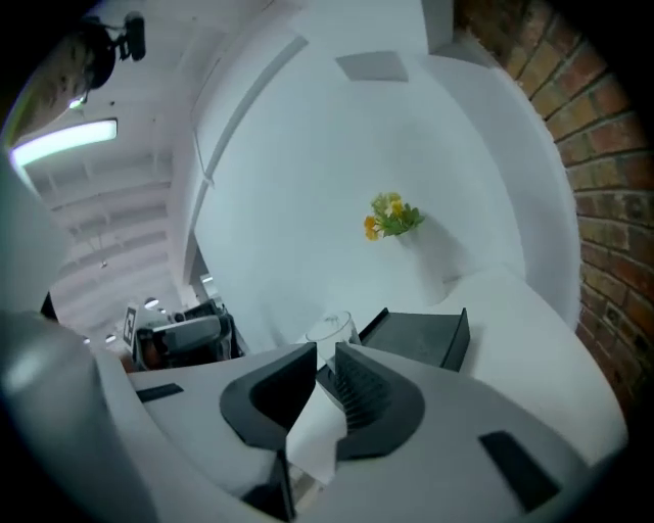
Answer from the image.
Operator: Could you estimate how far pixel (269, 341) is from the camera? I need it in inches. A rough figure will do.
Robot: 52
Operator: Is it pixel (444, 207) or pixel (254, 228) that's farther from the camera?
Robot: pixel (254, 228)
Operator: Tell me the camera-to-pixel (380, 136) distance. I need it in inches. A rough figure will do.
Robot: 17
